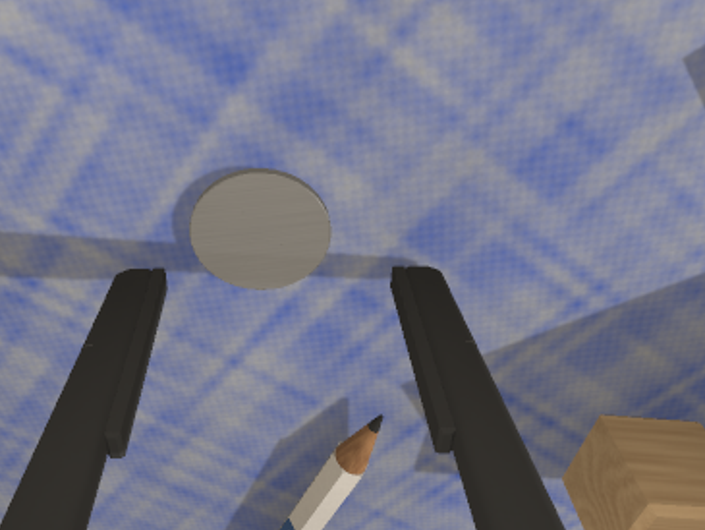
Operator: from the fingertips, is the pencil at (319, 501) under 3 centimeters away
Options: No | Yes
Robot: No
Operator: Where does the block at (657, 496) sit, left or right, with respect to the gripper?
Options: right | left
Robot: right
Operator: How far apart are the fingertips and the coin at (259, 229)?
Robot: 1.1 centimeters
